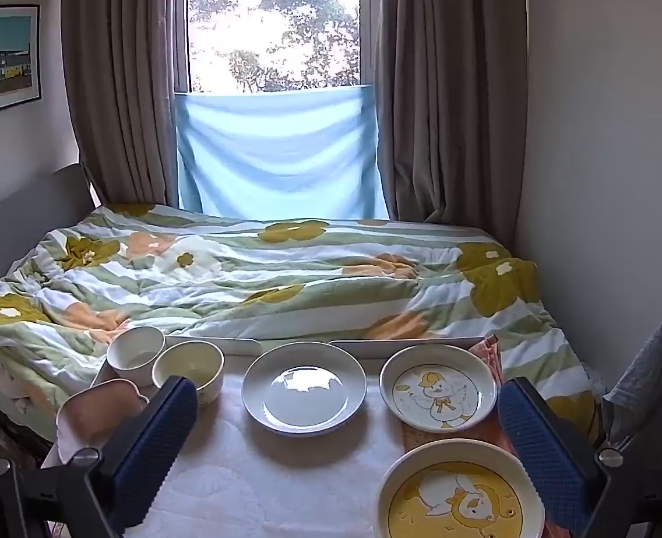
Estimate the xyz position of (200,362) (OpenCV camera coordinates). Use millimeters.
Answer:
(-197, 140, 502)

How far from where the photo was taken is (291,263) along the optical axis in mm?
1154

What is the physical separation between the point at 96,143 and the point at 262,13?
3.448 feet

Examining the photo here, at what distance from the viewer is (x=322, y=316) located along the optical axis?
862 millimetres

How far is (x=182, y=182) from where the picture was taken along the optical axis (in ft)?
5.45

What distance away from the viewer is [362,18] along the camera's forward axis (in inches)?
52.30

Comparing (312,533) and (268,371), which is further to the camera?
(268,371)

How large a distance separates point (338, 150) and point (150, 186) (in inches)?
37.18

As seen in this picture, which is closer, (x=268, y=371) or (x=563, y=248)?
(x=268, y=371)

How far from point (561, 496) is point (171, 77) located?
1.85 m

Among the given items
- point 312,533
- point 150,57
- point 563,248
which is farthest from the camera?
point 150,57

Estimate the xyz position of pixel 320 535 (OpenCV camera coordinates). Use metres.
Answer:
(-0.014, 0.281, 0.303)

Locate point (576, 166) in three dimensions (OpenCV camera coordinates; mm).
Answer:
(762, -327, 901)

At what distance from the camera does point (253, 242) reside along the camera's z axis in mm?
1256

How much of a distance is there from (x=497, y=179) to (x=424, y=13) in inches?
28.88

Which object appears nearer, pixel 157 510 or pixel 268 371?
pixel 157 510

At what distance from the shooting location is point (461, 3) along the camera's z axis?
3.345ft

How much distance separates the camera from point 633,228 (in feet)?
2.13

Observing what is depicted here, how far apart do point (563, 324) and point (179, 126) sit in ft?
5.96

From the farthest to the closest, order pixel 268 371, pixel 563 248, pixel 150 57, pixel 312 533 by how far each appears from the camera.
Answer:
pixel 150 57 > pixel 563 248 > pixel 268 371 > pixel 312 533

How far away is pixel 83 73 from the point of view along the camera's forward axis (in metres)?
1.32

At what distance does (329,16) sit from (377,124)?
0.58 metres

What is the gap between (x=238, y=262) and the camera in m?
1.17
